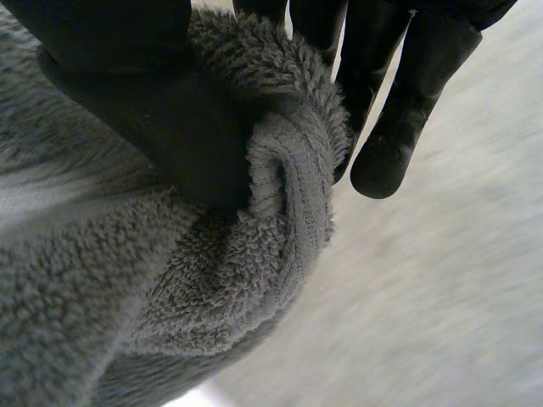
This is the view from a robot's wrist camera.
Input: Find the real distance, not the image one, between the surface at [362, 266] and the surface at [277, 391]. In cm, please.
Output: roughly 25.9 centimeters
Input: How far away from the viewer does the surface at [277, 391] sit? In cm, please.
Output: It's roughly 56.7 centimeters from the lens.
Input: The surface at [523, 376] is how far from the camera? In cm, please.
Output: Roughly 48.7 centimeters from the viewpoint.
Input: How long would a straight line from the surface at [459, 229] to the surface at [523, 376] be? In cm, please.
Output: Around 22.8 centimeters.
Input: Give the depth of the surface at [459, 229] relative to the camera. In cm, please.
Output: The surface at [459, 229] sits about 55.1 centimeters away.
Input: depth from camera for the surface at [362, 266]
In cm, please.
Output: Around 57.8 centimeters.
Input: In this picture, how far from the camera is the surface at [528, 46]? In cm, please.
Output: 58.2 centimeters or so.
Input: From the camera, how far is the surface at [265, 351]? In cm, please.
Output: 58.5 centimeters from the camera.
